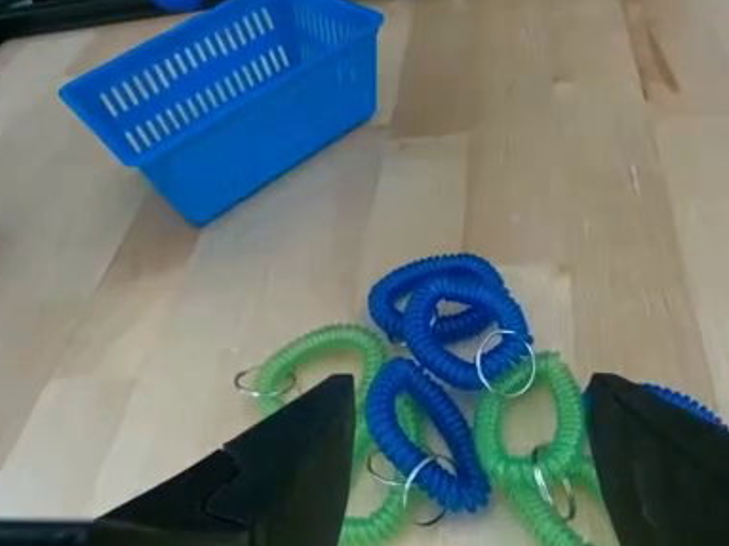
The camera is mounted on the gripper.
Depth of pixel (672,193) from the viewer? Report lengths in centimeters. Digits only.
28
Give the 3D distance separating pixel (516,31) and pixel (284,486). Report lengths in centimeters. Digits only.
41
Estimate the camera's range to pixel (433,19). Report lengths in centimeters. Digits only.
45
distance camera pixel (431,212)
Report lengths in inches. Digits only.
12
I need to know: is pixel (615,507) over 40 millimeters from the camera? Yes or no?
Yes.
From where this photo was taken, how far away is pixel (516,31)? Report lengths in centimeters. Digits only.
41
